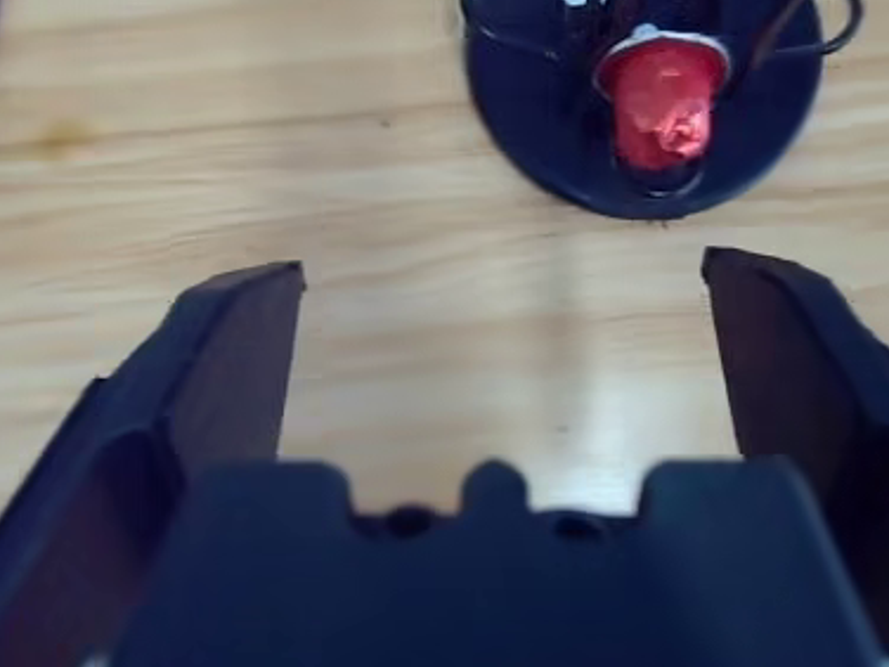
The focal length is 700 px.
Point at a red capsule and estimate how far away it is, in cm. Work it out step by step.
Location: (663, 107)
Opposite edges: (638, 172), (673, 32)
Size in the image = √((673 − 638)² + (172 − 32)²) = 144 px
Actual size ≈ 3.9 cm
Distance from the camera = focal length × actual size / size in the image = 700 × 3.9 / 144 = 19.0 cm
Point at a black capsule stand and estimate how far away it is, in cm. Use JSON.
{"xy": [533, 150], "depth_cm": 21.7}
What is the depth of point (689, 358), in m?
0.215
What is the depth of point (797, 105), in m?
0.219
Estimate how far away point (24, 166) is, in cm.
22.0
